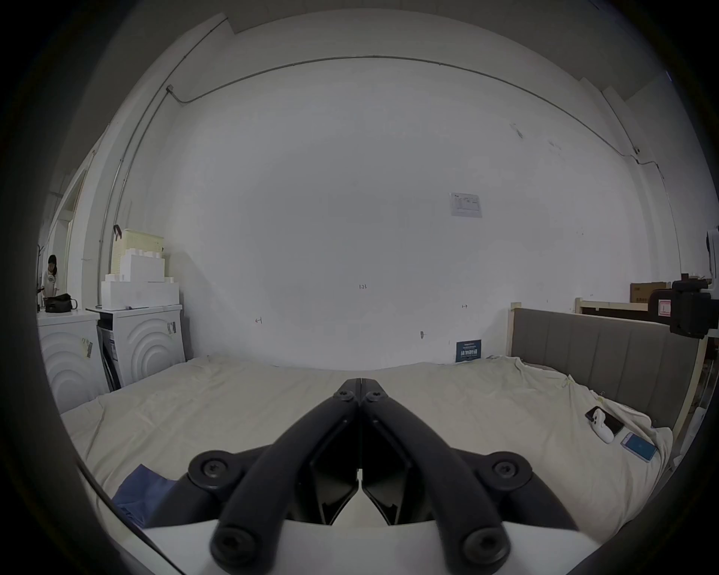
lens-to-spot at <306, 172> distance: 120.4 cm
the spot at <258, 195> to the spot at <194, 378> dist: 115.2 cm
more remote of the spot at <411, 259> and the spot at <194, 378>: The spot at <411, 259>
distance from the spot at <460, 157> to the spot at <391, 224>: 72.6 cm
lens-to-spot at <391, 224> distance: 118.3 cm
the spot at <258, 195> rearward offset from the spot at <264, 395>: 47.6 cm
